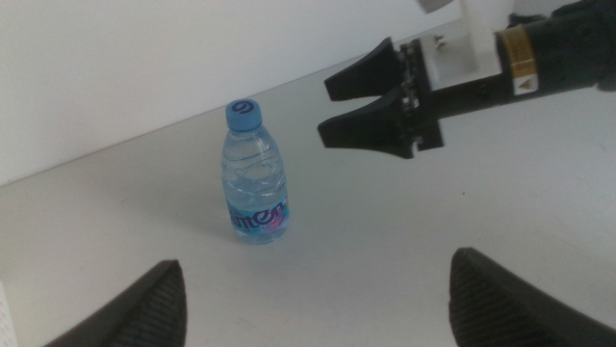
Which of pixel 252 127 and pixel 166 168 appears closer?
pixel 252 127

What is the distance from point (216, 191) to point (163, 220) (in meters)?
0.071

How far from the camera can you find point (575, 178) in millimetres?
516

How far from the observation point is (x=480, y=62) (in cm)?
29.1

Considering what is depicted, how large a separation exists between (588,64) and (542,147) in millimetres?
305

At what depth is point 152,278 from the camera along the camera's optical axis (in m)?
0.102

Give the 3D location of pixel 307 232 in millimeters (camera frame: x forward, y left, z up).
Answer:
(483, 1, -66)

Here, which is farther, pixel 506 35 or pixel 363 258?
pixel 363 258

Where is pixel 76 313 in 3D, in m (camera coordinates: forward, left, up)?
(0.425, 0.225, -0.137)

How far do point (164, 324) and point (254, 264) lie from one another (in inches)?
14.20

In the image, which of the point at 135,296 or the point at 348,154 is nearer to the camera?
the point at 135,296

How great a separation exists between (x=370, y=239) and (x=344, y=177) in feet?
0.330

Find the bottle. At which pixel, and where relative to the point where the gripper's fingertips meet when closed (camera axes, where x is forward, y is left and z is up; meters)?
[257, 173], offset (0.293, 0.052, 0.030)

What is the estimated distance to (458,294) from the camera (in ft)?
0.373

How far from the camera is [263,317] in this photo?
0.411 meters

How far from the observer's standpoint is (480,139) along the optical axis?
0.579m

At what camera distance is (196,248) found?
477mm

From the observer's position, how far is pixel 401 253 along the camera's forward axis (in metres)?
0.455
